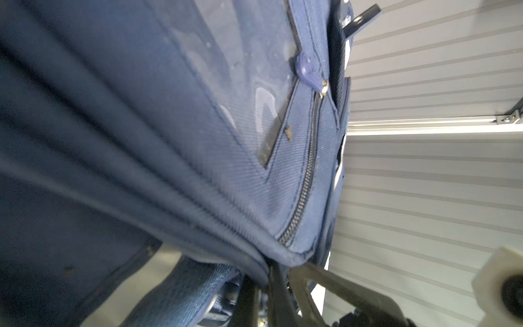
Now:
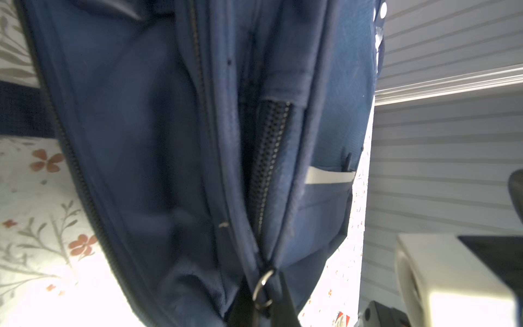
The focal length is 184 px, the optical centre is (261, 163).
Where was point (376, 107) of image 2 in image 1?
[347, 135]
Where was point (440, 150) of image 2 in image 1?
[399, 182]
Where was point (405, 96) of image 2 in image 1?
[373, 129]
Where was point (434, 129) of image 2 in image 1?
[395, 162]
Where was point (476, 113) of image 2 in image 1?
[428, 153]
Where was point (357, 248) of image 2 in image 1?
hidden
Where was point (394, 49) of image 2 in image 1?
[365, 87]
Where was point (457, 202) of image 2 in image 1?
[410, 231]
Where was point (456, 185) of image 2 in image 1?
[410, 216]
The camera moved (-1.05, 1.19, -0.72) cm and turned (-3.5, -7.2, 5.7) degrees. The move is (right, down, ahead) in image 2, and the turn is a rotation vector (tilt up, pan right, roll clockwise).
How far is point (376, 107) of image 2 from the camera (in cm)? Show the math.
Match in image 1: (347, 135)
Lens distortion: small
Without the rotation = (347, 135) rotated by (3.5, 7.2, -5.7) degrees = (374, 111)
Disparity in y = 111 - 107 = 4 px, too small to triangulate
Depth by eye ≈ 72.7 cm
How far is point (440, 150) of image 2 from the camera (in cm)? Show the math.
Match in image 1: (399, 182)
Lens distortion: small
Without the rotation = (399, 182) rotated by (3.5, 7.2, -5.7) degrees = (440, 156)
Disparity in y = 156 - 150 = 6 px, too small to triangulate
Depth by eye ≈ 56.7 cm
